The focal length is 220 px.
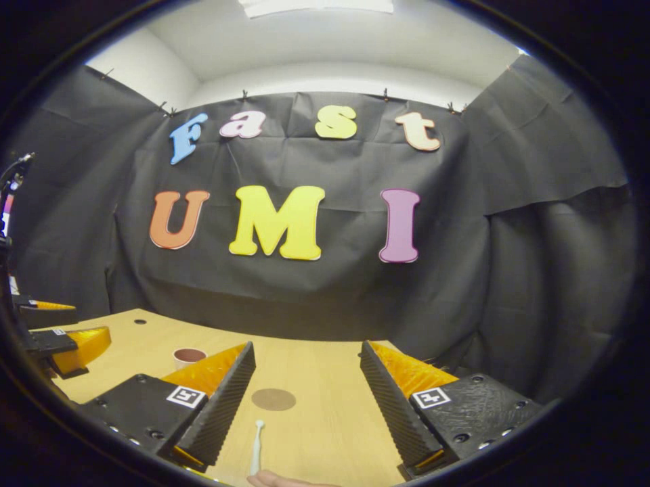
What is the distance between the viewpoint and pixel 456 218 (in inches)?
30.32

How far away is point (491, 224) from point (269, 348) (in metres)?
1.015

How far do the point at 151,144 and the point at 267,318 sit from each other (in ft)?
4.594

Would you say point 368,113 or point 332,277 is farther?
point 368,113

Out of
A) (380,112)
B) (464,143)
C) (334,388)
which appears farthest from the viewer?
(380,112)

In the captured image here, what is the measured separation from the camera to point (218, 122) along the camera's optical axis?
0.958 metres

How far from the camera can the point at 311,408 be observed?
324mm

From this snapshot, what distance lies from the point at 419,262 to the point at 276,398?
26.71 inches

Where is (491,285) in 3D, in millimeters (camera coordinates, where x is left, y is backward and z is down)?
(-679, -682, 186)

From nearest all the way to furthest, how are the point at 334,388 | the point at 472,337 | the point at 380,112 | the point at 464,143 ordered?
the point at 334,388 < the point at 472,337 < the point at 464,143 < the point at 380,112

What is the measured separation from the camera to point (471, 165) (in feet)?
2.664

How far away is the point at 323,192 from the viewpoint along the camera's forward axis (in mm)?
842

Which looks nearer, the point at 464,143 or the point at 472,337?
the point at 472,337

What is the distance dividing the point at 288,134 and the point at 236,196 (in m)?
0.425

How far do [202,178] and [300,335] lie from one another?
2.968 feet

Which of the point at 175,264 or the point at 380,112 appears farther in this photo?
the point at 380,112

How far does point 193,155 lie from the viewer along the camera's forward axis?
2.998 feet

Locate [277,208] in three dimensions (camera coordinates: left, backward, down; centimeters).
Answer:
(18.4, -83.8, -15.6)

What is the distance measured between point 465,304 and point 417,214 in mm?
453

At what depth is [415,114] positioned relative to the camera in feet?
2.948

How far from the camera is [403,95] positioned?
98.6 cm

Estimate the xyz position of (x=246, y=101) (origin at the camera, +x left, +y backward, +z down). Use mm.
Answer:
(458, -992, -981)

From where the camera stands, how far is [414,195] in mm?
776
